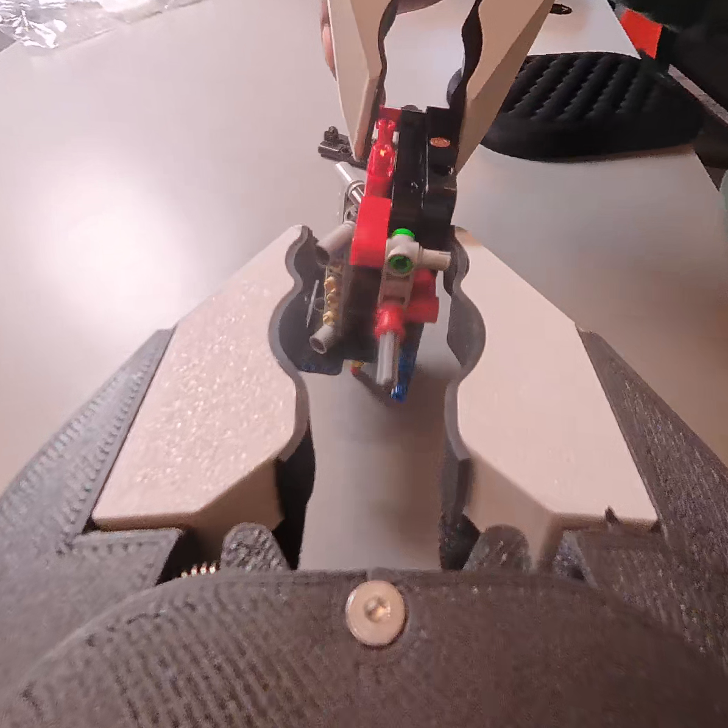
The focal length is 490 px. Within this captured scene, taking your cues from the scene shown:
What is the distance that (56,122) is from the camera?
0.330m

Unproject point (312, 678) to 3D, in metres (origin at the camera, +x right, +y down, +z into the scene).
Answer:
(-0.005, 0.028, 0.052)

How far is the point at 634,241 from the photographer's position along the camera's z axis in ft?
0.884

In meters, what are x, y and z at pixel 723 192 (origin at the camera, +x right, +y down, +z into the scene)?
(0.225, -0.110, 0.284)

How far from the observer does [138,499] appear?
7.0 centimetres

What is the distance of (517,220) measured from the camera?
27.7cm

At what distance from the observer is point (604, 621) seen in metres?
0.055

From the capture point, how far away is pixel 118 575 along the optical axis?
0.063 m

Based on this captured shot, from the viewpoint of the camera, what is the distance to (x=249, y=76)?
374mm

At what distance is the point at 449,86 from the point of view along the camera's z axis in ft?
1.164

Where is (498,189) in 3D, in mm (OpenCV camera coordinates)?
(86, -115, 295)

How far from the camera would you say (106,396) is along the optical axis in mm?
83
